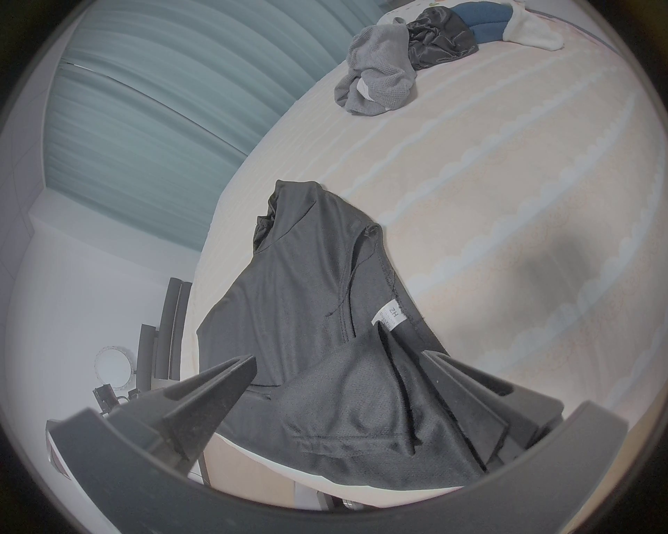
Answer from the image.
1. What's the camera's distance to the spot at pixel (363, 418)?
A. 11.8 centimetres
B. 18.5 centimetres
A
2. The spot at pixel (230, 254) — depth?
A. 27.5 centimetres
B. 50.6 centimetres
C. 14.9 centimetres
B
3. Between the spot at pixel (196, 207) and the spot at pixel (326, 198), which is at greater depth?
A. the spot at pixel (196, 207)
B. the spot at pixel (326, 198)
A
4. Checking: how far is the spot at pixel (341, 108) from my camera right now?
A. 24.4 centimetres
B. 34.5 centimetres
B
